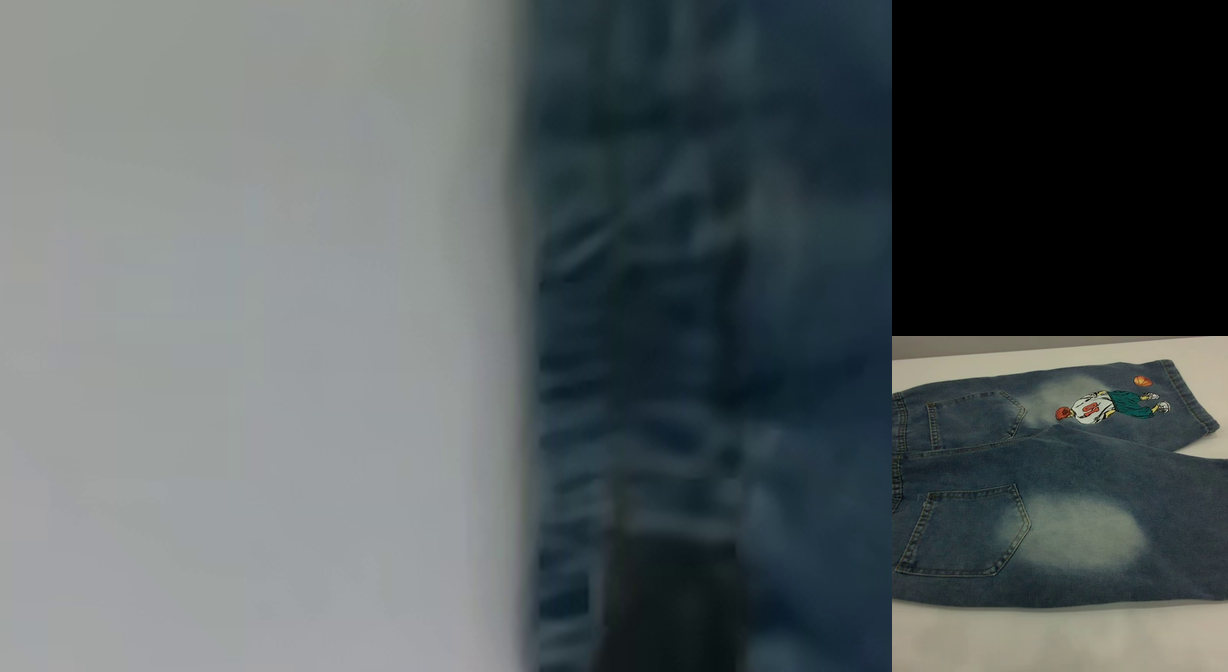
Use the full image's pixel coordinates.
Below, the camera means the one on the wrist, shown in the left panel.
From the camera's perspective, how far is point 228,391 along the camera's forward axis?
40.9 centimetres

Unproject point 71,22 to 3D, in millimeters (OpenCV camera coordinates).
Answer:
(-87, -73, 433)

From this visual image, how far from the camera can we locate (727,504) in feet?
1.28

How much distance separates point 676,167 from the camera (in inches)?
16.15

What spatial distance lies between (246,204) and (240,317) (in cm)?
2.7

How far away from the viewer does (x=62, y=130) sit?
426mm

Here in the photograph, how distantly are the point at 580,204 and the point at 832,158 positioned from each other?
5.7 cm

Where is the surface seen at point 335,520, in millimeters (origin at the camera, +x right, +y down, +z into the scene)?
(-23, 39, 402)

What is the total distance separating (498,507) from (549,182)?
0.07 meters

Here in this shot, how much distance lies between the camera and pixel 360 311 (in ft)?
1.36

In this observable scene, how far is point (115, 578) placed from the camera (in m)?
0.40

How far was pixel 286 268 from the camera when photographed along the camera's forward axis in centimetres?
41.8

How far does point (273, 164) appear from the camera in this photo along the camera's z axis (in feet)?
1.39

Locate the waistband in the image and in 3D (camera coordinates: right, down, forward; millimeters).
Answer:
(620, 111), at (39, -50, 416)

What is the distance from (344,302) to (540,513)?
0.07 metres
